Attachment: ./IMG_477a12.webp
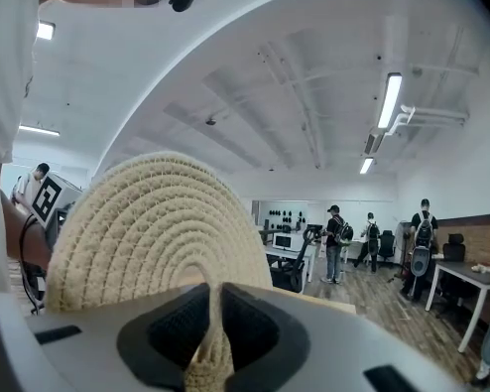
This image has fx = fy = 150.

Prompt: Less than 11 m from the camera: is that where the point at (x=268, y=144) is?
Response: yes

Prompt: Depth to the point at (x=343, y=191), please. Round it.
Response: Looks like 5.3 m.

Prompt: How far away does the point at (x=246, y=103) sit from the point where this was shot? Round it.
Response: The camera is 3.0 m from the point at (x=246, y=103).

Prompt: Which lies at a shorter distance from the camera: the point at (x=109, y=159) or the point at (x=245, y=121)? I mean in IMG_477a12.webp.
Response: The point at (x=109, y=159), by the look of it.

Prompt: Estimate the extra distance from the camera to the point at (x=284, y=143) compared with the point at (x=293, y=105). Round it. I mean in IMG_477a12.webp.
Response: The point at (x=284, y=143) sits 1.7 m further back.

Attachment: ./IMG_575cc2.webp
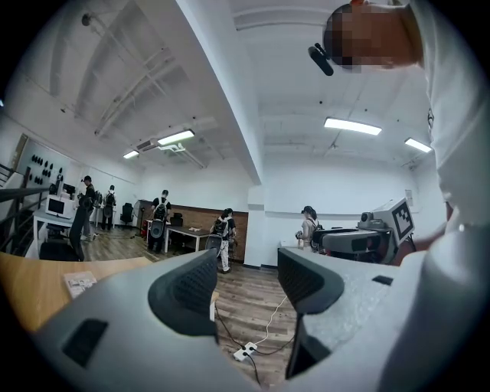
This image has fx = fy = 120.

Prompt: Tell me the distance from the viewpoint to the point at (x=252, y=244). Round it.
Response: Somewhere near 2.8 m.

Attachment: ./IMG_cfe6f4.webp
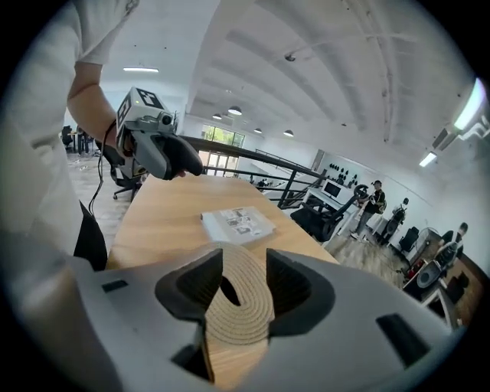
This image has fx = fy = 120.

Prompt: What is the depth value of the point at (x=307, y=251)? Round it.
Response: 0.4 m, roughly.

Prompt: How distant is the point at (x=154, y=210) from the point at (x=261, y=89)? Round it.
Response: I'd say 5.3 m.

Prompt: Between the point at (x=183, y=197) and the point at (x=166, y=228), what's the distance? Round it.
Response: I'd say 0.2 m.

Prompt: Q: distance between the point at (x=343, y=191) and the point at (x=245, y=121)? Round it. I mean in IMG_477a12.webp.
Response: Looks like 4.3 m.

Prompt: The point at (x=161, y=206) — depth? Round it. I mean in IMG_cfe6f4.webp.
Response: It's roughly 0.4 m from the lens.

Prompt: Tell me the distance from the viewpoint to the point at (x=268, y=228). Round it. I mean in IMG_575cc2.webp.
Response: 2.9 m or so.

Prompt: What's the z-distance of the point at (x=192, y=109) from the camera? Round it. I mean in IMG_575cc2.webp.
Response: It's about 2.1 m away.

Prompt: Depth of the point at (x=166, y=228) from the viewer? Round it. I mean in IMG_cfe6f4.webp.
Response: 0.3 m.

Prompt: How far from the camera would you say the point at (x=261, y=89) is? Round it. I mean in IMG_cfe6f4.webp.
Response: Roughly 3.6 m from the viewpoint.

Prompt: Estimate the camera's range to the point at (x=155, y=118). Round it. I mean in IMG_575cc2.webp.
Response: 2.3 m.

